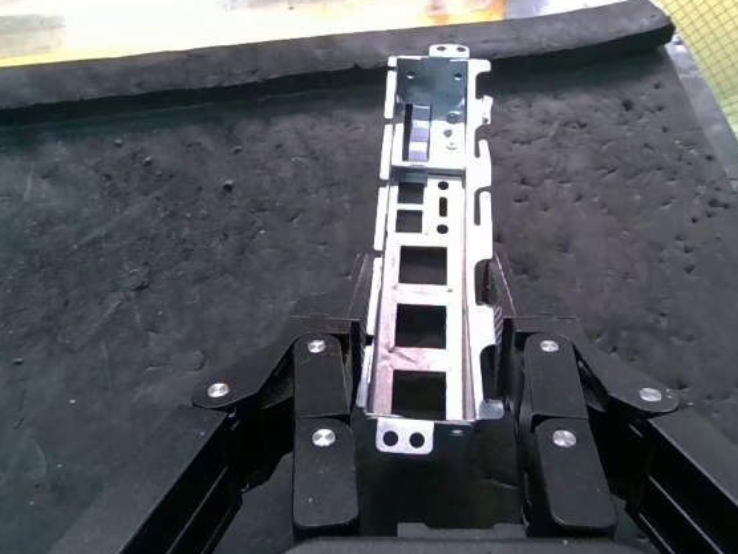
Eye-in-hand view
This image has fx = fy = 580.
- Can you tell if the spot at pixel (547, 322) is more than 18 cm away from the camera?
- No.
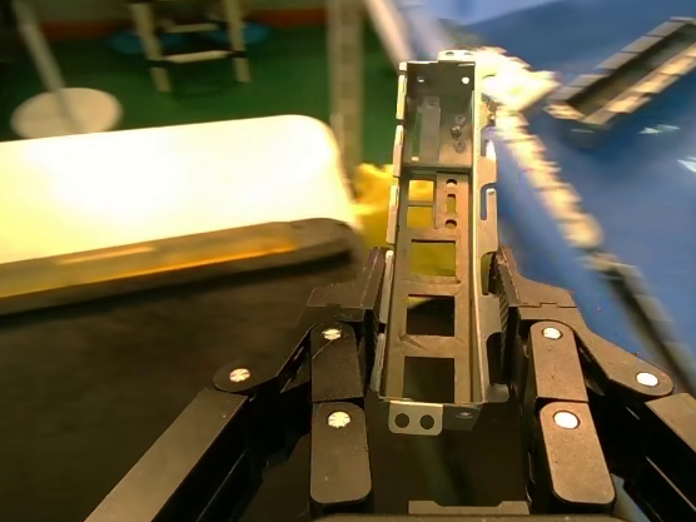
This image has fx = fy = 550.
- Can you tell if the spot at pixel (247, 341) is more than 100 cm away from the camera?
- No.
